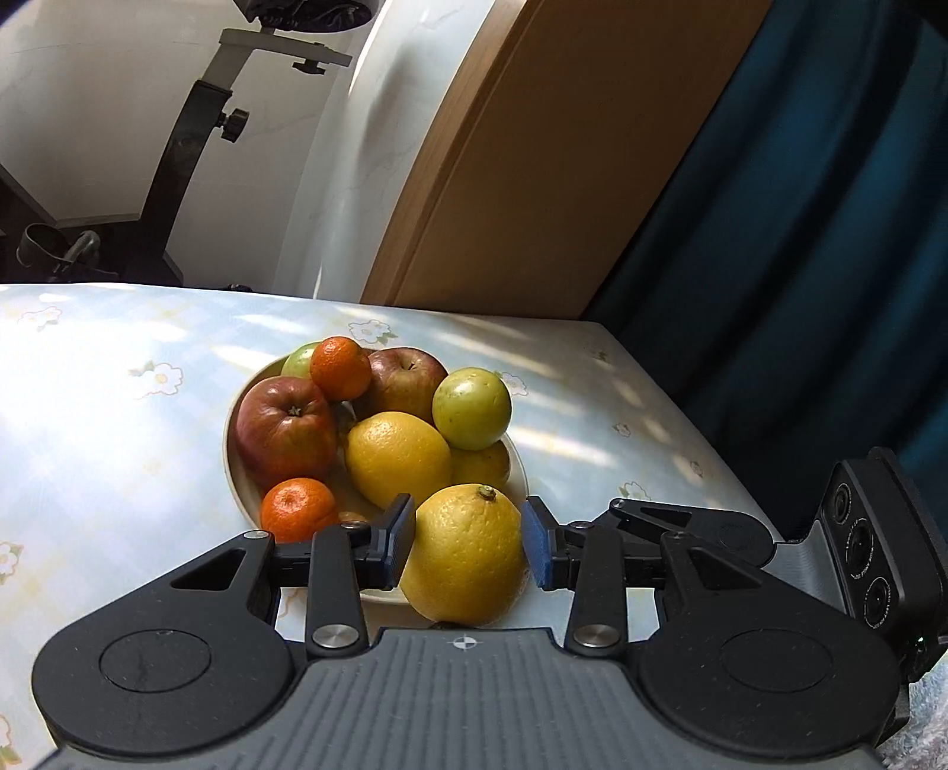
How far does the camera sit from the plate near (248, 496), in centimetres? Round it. about 21 centimetres
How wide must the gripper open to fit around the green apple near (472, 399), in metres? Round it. about 0.05 metres
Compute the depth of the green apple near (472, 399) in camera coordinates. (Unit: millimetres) about 245 millimetres
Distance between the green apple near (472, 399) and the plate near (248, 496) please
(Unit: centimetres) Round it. about 13 centimetres
